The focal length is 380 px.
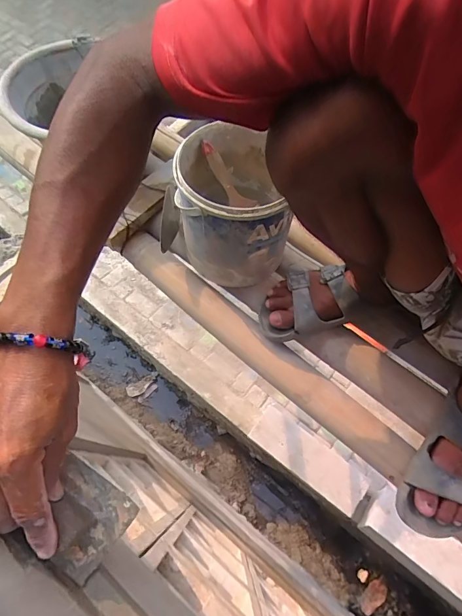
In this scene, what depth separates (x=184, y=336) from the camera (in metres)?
2.07

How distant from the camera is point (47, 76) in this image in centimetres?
65.3

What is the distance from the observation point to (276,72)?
0.795 ft

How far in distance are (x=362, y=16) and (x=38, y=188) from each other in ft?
0.75

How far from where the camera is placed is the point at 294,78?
0.24 meters

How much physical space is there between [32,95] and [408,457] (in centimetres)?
84.1

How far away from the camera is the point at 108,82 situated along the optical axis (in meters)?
0.27

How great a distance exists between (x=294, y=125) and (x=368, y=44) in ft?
0.24

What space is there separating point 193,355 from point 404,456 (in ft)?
5.15

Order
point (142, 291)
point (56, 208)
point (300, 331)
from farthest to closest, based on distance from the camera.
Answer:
point (142, 291) → point (300, 331) → point (56, 208)

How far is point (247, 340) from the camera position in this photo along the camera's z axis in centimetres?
60.4

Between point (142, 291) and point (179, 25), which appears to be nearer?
point (179, 25)

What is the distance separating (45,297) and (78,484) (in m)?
0.15

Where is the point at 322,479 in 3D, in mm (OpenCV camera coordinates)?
(409, 765, 1676)

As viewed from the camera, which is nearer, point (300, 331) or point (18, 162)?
point (300, 331)

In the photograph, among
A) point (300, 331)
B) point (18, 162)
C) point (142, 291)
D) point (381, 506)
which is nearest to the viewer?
point (300, 331)

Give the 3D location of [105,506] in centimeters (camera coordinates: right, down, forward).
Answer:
(-9.9, 15.7, 29.8)

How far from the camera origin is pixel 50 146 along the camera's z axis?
272mm

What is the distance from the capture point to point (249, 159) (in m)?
0.61

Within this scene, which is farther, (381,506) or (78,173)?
(381,506)

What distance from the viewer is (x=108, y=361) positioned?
226.4 cm

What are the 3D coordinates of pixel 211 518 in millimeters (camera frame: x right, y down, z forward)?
(-56, 588, 1048)

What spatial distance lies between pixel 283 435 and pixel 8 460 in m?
1.65
